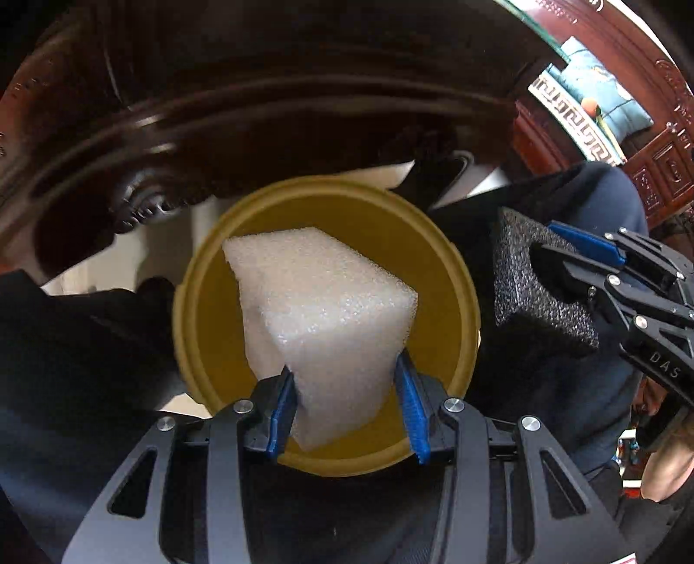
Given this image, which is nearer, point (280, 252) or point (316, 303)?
point (316, 303)

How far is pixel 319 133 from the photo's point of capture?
21.3cm

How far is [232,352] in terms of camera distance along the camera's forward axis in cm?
23.5

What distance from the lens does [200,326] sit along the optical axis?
0.20 meters

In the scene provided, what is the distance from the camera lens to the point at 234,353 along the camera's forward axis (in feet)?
0.79

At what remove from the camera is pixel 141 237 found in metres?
0.41

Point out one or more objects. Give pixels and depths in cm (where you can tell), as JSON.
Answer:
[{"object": "round yellow bin", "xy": [208, 329], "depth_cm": 20.6}, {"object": "white foam block", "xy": [321, 313], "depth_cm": 8.4}, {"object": "blue-cushioned bench", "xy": [585, 90]}, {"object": "black foam", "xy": [533, 286], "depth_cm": 9.1}]

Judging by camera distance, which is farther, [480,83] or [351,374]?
[480,83]

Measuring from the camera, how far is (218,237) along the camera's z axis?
0.679 ft

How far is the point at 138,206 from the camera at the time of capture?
0.545ft

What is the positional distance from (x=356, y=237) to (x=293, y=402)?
10.60 inches

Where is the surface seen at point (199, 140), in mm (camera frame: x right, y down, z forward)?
(-116, -116, 160)

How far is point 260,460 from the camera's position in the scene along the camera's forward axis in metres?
0.06

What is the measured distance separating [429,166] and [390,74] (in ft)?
0.90

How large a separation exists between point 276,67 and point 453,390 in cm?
31.6

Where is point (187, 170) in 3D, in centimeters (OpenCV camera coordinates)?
(-13.3, -9.9, 17.5)

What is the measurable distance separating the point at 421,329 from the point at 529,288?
0.835ft

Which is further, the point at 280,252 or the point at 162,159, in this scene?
the point at 162,159
